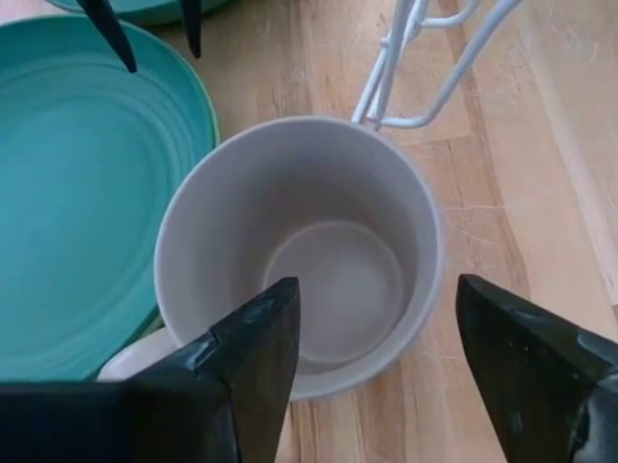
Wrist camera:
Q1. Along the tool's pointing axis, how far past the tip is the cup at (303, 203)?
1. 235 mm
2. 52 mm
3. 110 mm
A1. 3

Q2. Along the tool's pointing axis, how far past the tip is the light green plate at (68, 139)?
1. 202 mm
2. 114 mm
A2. 1

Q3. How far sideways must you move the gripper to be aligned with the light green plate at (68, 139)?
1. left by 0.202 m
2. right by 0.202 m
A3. 1

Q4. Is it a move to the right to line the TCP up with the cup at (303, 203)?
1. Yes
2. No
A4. 2

